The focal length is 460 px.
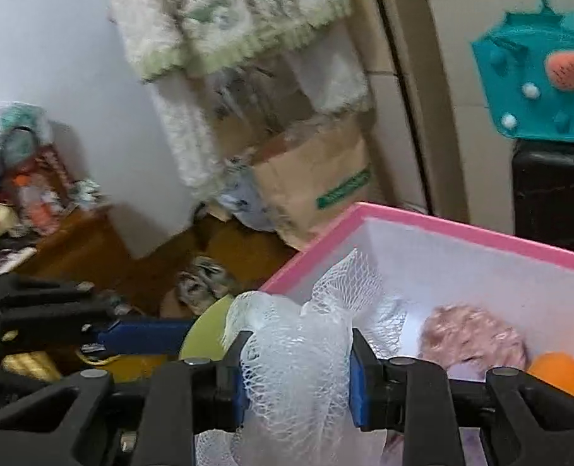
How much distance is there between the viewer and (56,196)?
1207 millimetres

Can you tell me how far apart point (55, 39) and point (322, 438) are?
1.503 metres

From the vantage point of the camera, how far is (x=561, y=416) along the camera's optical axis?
0.070m

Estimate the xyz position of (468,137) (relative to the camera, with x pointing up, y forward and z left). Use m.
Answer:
(0.224, 1.033, -0.425)

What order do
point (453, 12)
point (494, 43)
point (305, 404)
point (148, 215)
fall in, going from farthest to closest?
point (148, 215), point (453, 12), point (494, 43), point (305, 404)

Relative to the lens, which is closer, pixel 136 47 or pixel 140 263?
pixel 136 47

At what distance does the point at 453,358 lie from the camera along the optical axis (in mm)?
260

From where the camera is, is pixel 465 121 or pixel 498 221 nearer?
pixel 465 121

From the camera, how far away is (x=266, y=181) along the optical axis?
123.1 cm

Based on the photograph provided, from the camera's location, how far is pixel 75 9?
4.139 feet

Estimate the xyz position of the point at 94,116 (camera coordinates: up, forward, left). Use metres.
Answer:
(0.382, 1.418, 0.629)

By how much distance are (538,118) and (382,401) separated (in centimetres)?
77.0

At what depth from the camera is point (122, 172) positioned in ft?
5.033

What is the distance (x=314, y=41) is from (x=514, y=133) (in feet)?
2.001

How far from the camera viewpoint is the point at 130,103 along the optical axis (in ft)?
4.874

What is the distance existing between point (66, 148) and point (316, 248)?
1.342 meters

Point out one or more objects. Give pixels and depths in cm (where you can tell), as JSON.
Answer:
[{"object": "pink-brown knitted toy", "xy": [470, 337], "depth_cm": 26.6}, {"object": "box", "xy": [480, 234], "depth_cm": 25.5}, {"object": "white mesh bath puff", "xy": [295, 367]}, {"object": "orange ball", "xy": [564, 371], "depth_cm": 23.5}, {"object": "green sponge", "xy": [208, 333]}]

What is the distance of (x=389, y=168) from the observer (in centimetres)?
141.6
